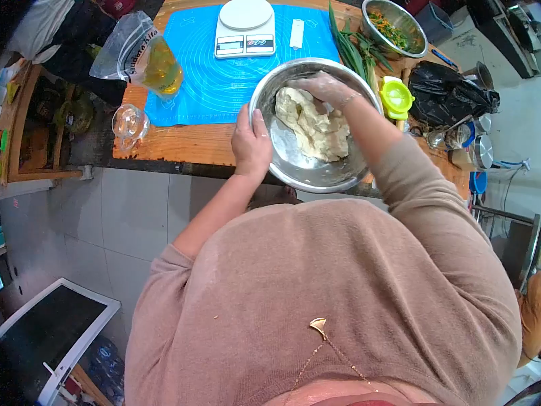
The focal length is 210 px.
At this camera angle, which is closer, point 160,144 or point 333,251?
point 333,251

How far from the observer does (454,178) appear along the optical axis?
1.657ft

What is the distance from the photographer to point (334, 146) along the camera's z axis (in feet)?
1.404

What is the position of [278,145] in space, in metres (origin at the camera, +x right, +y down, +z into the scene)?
(0.016, -0.131, 0.462)

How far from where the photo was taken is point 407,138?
0.821 ft

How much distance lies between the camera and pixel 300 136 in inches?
17.84

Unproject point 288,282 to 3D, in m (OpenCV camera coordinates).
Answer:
(0.018, 0.080, 0.199)

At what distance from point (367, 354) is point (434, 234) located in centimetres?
13.8

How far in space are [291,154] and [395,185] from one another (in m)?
0.262

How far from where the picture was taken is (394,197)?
10.29 inches

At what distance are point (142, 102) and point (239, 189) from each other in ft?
1.219

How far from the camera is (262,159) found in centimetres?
32.5

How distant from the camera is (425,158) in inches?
9.21

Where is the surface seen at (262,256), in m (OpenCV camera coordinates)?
(-0.009, 0.056, 0.211)

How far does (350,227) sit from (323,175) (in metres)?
0.268

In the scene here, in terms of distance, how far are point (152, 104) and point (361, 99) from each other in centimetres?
46.9

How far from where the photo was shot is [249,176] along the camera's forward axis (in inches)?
12.70

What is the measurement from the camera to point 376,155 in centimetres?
27.6

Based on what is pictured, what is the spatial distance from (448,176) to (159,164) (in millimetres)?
1320
